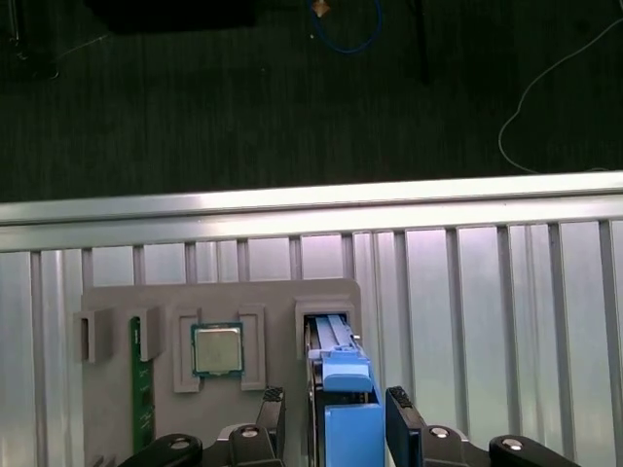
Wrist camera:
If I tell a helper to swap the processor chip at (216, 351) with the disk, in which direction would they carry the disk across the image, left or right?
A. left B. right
A.
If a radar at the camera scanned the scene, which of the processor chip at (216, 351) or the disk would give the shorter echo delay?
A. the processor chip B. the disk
B.
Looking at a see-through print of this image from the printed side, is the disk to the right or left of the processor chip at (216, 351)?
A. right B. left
A.
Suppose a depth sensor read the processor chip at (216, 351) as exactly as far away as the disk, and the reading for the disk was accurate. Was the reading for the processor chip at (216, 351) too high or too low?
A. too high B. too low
B.
